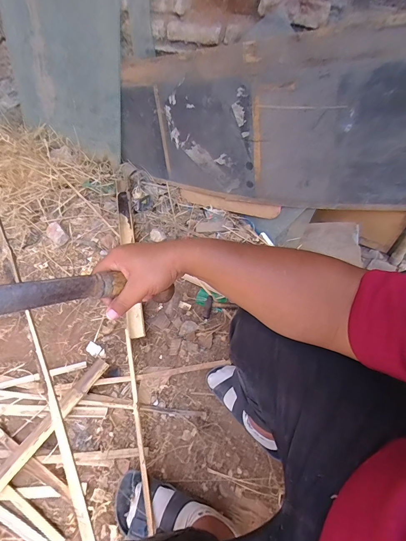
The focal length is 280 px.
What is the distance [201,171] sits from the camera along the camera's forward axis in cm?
105.7

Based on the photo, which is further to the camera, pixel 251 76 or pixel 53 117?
pixel 53 117

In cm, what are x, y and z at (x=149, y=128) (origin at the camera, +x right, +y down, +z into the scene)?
(-22.2, -58.8, 116.7)

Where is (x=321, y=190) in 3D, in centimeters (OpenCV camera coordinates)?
(36.6, -24.6, 87.0)

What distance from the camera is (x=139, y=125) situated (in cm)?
120.3

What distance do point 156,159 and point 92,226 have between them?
0.399 meters

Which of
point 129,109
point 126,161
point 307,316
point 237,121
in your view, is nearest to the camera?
point 307,316

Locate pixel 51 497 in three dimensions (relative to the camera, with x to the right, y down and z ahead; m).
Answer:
(-0.352, 0.526, 0.652)

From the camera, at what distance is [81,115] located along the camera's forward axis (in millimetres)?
1381

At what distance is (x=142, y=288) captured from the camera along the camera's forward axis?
34.6cm

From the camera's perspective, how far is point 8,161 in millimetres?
1291

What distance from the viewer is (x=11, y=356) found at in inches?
35.01

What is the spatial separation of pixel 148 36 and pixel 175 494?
4.594 ft

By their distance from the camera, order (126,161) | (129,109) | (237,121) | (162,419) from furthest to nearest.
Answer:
(126,161)
(129,109)
(237,121)
(162,419)

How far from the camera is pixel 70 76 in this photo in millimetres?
1322

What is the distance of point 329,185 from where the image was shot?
0.853m

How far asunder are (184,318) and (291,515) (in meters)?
0.606

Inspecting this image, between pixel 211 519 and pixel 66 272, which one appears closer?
pixel 211 519

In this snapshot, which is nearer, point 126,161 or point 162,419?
point 162,419

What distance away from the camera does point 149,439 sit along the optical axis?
2.304 feet

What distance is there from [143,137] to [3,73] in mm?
1036

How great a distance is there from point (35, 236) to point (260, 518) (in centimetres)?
123.2

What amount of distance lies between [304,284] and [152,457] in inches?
24.07
